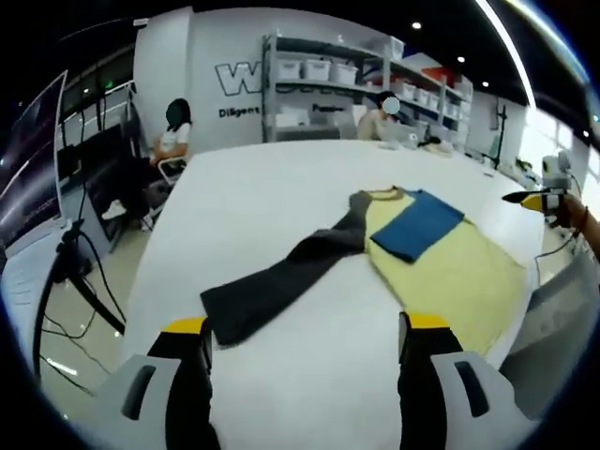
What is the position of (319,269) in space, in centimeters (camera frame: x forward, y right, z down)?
(27.4, 2.1, 6.3)

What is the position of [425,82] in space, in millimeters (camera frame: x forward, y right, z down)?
(2339, 2124, -2505)

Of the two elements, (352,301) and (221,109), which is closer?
(352,301)

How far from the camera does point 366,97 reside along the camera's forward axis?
2.576 metres

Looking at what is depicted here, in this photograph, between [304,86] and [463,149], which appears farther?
[463,149]

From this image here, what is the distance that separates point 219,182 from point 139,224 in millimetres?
1866

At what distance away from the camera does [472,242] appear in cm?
32.0

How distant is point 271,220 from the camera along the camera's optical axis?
1.236ft

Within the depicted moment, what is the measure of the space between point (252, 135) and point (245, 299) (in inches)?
101.50

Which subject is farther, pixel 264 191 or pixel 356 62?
pixel 356 62

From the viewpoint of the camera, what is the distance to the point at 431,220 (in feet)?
1.246

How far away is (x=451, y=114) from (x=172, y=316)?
4.651 meters

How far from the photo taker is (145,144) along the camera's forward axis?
1567 millimetres

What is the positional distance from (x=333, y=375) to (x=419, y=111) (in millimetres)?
4283

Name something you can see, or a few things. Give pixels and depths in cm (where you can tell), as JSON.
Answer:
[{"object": "white table", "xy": [282, 197], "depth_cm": 45.9}, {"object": "stand", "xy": [81, 282]}, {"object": "dark grey sleeve", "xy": [282, 282], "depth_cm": 25.2}]

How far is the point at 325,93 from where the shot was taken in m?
2.427

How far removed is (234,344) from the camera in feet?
0.582

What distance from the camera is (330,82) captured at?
1797mm
